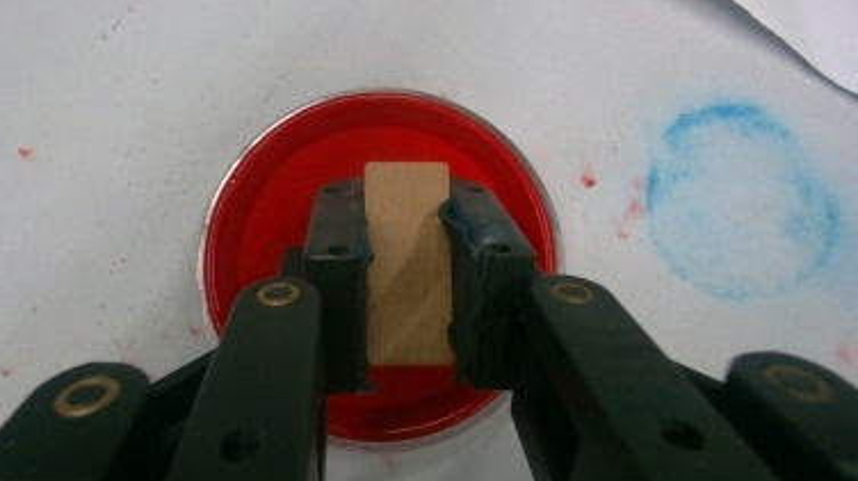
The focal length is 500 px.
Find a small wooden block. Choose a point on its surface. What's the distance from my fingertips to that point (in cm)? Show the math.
Where the fingertips would meet: pixel (396, 231), depth ~ 10.8 cm
Small wooden block: pixel (405, 185), depth ~ 9.7 cm
Forward = object depth - fingertip depth = 9.7 - 10.8 = -1.1 cm
Right of the fingertips ~ 0.1 cm
Down from the fingertips ~ -0.9 cm
Straight-line distance = sqrt(forward**2 + right**2 + down**2) = sqrt((-1.1)**2 + 0.1**2 + (-0.9)**2) = 1.4 cm
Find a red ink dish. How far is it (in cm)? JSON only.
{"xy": [359, 128], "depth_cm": 11.4}
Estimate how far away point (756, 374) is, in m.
0.063
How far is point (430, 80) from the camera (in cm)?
12.7
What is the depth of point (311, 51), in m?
0.129
